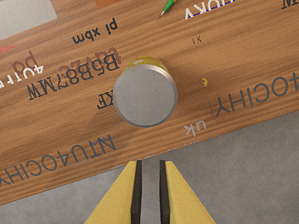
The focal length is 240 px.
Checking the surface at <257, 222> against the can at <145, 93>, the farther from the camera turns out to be the surface at <257, 222>.
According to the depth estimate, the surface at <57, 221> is 1.268 m from the camera.
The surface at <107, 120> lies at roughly 0.370 m from the camera.
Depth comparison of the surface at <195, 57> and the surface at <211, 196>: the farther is the surface at <211, 196>.
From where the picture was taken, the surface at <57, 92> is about 0.356 m away.
